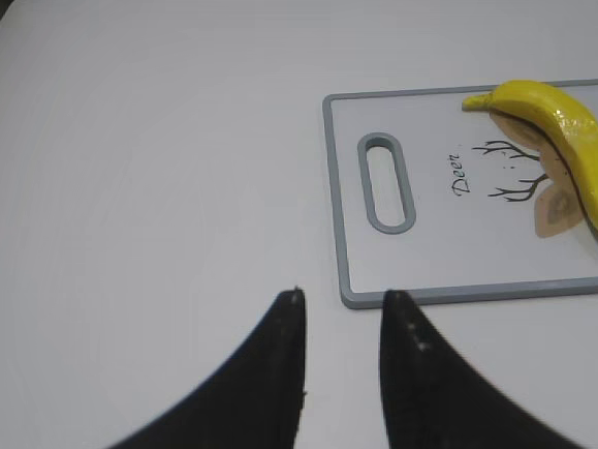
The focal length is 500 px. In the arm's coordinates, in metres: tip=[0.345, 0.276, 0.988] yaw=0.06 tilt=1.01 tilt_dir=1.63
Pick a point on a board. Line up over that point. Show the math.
Board: at (336, 221)
Spot straight below the gripper: below the picture
Error right in the picture: about -0.002 m
Error up in the picture: about 0.185 m
Picture right, in the arm's axes = (cos(yaw), sin(yaw)) = (cos(0.06), sin(0.06)) = (0.998, 0.060)
Picture up, in the arm's axes = (-sin(yaw), cos(yaw)) = (-0.060, 0.998)
Move = error right * picture right + error up * picture up = -0.002 * (0.998, 0.060) + 0.185 * (-0.060, 0.998) = (-0.013, 0.185) m
New position = tip + move = (0.345, 0.276) + (-0.013, 0.185) = (0.332, 0.461) m
Length of the move = sqrt((-0.013)^2 + 0.185^2) = 0.185 m
Lined up before the move (within 0.02 m)? 0.185 >= 0.02, so no
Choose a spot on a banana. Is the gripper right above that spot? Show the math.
Banana: at (573, 152)
Spot straight below the gripper: below the picture
Error right in the picture: about 0.196 m
Error up in the picture: about 0.241 m
Picture right, in the arm's axes = (cos(yaw), sin(yaw)) = (cos(0.06), sin(0.06)) = (0.998, 0.060)
Picture up, in the arm's axes = (-sin(yaw), cos(yaw)) = (-0.060, 0.998)
Move = error right * picture right + error up * picture up = 0.196 * (0.998, 0.060) + 0.241 * (-0.060, 0.998) = (0.181, 0.252) m
New position = tip + move = (0.345, 0.276) + (0.181, 0.252) = (0.526, 0.528) m
Length of the move = sqrt(0.181^2 + 0.252^2) = 0.310 m
Lined up (within 0.02 m)? 0.310 >= 0.02, so no
